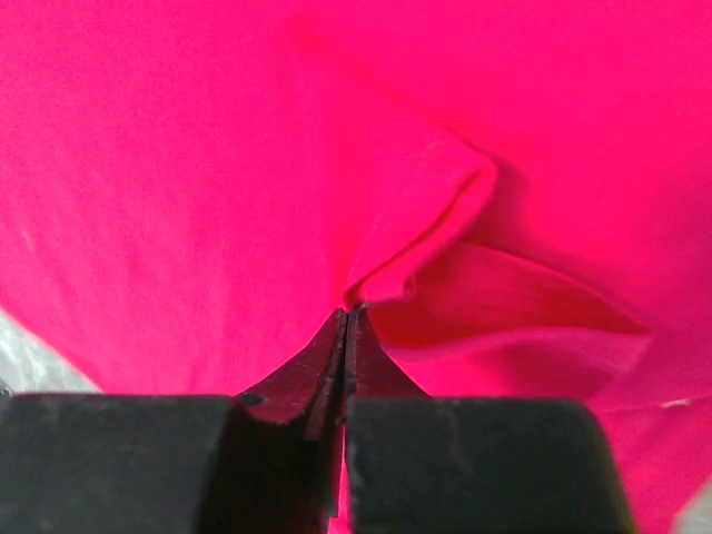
Q1. Check whether the distance from the camera to pixel x=142, y=371 is below 0.6 metres.
(A) Yes
(B) No
A1. (A)

Q2. So which is further, pixel x=126, y=273 or pixel x=541, y=227?
(A) pixel x=541, y=227
(B) pixel x=126, y=273
A2. (B)

Q3. Quick one: depth of pixel x=595, y=95?
(A) 0.761 metres
(B) 0.136 metres
(C) 0.242 metres
(D) 0.429 metres
A3. (B)

Q4. Which one is deeper in the image, pixel x=288, y=277 or pixel x=438, y=108?
(A) pixel x=288, y=277
(B) pixel x=438, y=108
A4. (A)

